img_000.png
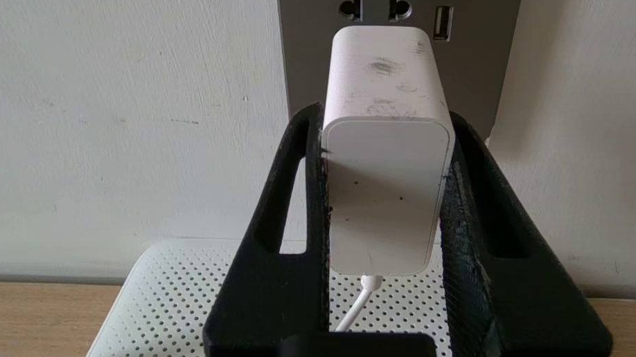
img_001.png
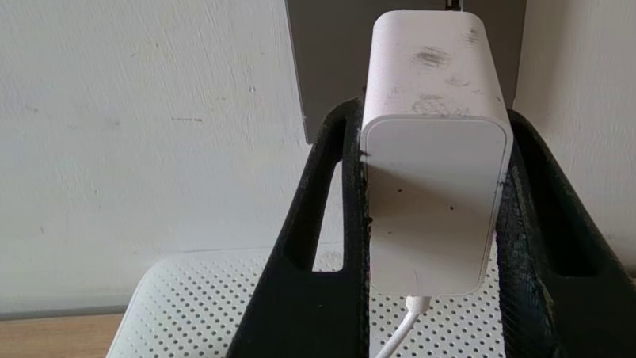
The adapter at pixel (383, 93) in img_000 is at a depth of 4.2 in.
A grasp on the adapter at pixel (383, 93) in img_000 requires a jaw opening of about 1.2 in.
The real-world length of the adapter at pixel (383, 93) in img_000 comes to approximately 2.9 in.
